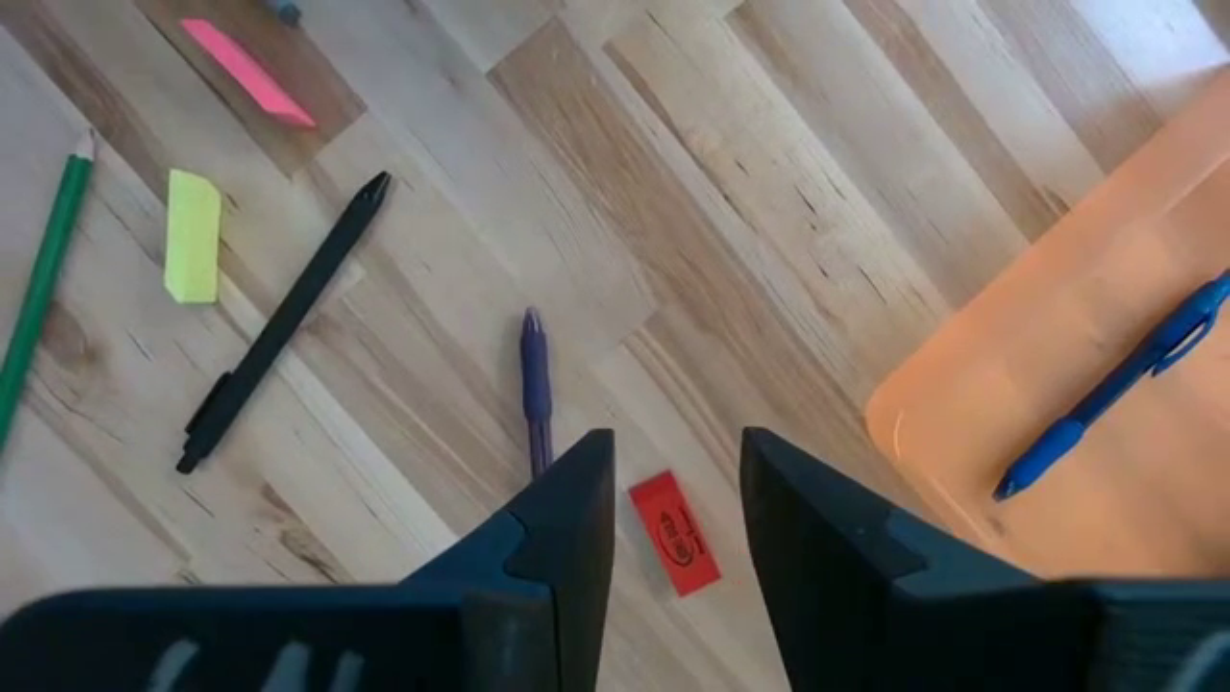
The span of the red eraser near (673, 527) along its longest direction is 5 centimeters.
